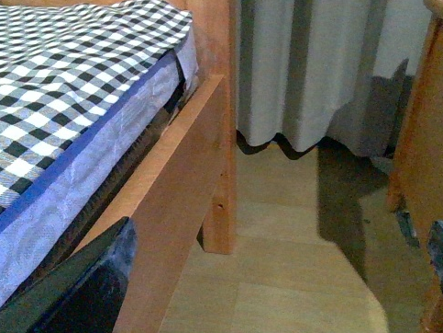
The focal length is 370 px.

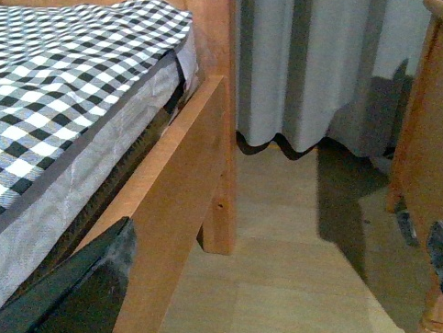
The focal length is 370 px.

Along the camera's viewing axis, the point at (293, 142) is 106.4 cm out.
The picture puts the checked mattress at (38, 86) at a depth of 26.4 cm.
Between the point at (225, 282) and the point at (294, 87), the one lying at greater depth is the point at (294, 87).
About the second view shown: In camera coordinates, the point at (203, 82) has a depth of 49.4 cm.
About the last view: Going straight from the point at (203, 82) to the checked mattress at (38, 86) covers 25.9 cm.
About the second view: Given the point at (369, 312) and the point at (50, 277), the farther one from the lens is the point at (369, 312).
